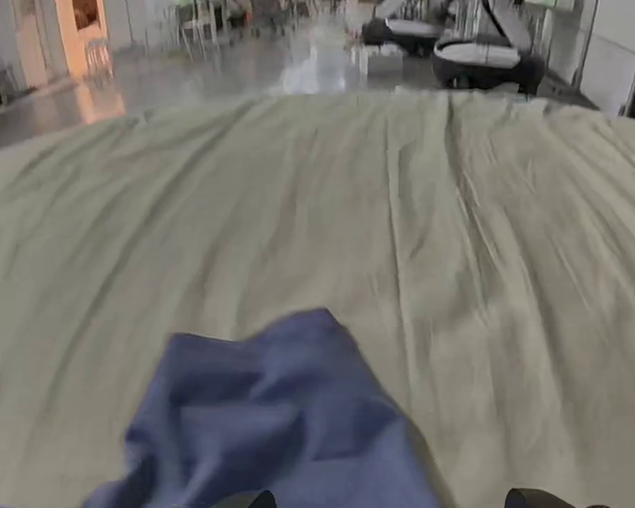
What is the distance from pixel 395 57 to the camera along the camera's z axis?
2.80m

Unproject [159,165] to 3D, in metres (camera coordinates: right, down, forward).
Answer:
(-0.219, -0.126, 0.519)

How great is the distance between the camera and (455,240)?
0.33 m

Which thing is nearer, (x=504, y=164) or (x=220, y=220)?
(x=220, y=220)

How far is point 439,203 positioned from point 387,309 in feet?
0.52

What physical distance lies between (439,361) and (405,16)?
3847 mm

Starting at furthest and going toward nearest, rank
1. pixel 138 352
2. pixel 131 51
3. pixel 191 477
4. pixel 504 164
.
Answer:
1. pixel 131 51
2. pixel 504 164
3. pixel 138 352
4. pixel 191 477

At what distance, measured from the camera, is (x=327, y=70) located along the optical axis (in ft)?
10.49

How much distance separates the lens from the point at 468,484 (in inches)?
6.57

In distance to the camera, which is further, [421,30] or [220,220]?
[421,30]

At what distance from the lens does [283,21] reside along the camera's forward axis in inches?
206.99

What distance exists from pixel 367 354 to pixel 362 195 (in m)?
0.20

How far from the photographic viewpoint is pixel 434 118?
58.4 cm

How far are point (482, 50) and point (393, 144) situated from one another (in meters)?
2.15

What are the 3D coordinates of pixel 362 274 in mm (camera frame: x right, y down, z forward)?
(35, 16, 303)

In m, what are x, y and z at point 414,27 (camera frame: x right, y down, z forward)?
(0.758, -2.078, 3.142)

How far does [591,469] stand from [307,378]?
0.588ft

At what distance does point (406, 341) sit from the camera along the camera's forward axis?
0.810 feet

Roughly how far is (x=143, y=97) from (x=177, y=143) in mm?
3417

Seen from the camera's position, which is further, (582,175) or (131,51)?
(131,51)

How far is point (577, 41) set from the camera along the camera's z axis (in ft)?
8.01

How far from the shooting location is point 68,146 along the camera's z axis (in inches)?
27.26

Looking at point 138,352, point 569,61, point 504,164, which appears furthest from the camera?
point 569,61
